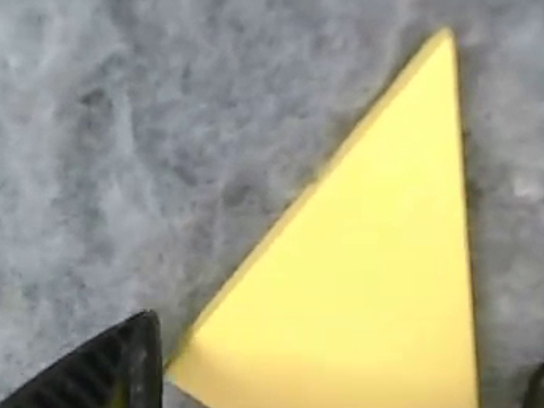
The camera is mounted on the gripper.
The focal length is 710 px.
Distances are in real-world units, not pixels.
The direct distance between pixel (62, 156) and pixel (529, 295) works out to 7.3 cm.
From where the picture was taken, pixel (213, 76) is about 9.9 cm away.
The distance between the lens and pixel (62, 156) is 10.6 cm.
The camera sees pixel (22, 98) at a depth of 10.2 cm.
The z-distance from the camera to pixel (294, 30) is 9.6 cm.
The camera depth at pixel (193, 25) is 9.6 cm.
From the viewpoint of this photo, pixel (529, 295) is 11.1 cm away.
